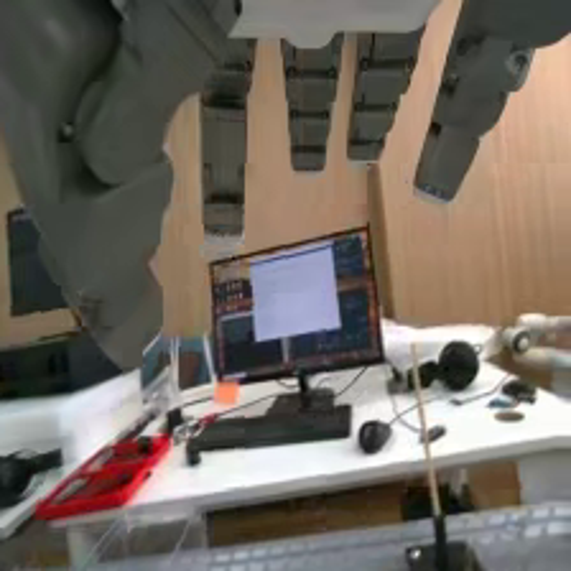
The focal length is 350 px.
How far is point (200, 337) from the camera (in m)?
2.683
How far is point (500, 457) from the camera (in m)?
0.692
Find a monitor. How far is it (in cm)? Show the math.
Pixel: (302, 309)
Edges: (214, 329), (375, 302)
Size in the image = √((375 - 214)² + (329 - 302)²) = 163 px
Physical size ≈ 52.3 cm
Depth = focal length × physical size / size in the image = 350 × 52.3 / 163 = 112.3 cm
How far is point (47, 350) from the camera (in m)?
1.126
